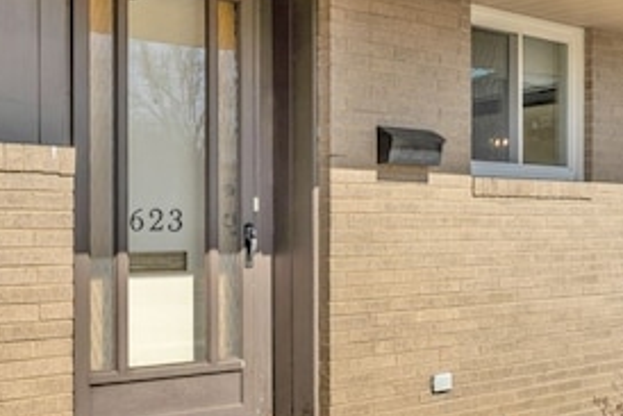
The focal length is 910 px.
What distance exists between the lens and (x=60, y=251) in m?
3.62

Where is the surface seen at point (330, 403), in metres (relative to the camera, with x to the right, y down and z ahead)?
(0.10, 1.01, 4.61)

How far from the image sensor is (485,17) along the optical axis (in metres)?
5.84

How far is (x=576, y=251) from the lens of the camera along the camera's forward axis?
601cm

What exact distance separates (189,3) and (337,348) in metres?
1.93

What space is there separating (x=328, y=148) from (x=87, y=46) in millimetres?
1292

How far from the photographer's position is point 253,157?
16.0 ft

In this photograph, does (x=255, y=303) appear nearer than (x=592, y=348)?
Yes

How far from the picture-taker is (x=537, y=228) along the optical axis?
5.76 meters

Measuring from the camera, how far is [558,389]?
5.85 meters

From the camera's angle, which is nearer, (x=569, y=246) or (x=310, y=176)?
(x=310, y=176)

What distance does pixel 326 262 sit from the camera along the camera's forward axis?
4681 millimetres

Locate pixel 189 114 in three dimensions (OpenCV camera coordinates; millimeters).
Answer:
(-629, -470, 4700)

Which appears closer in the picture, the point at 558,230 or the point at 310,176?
the point at 310,176

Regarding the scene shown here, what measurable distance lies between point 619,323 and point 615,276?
1.10 ft

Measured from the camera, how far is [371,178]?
16.0ft

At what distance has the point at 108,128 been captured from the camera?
4364 millimetres

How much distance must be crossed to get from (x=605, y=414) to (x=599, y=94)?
2155 millimetres

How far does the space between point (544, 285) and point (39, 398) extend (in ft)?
11.2

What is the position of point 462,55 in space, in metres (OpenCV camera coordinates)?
(0.86, -0.86, 5.46)

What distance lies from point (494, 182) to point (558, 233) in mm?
697
